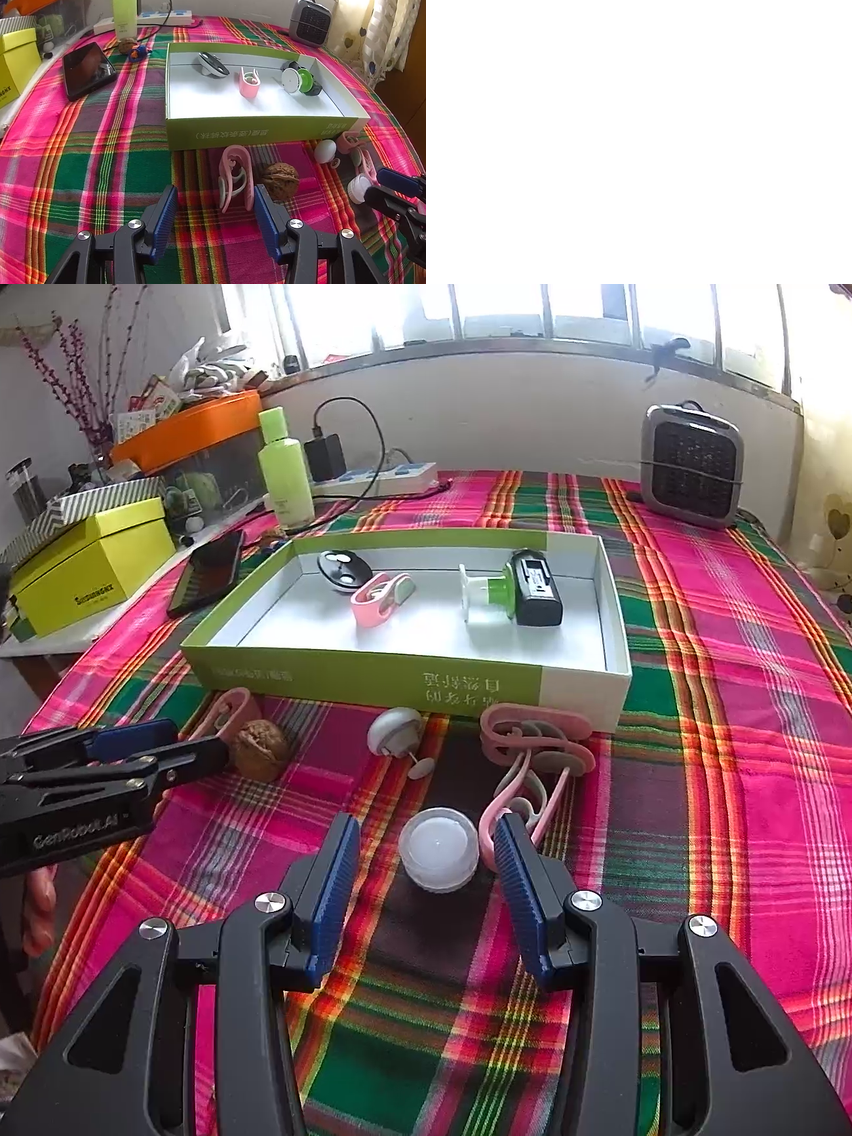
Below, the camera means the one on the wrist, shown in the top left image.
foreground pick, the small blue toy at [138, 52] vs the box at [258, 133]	The box.
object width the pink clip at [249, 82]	2.5 centimeters.
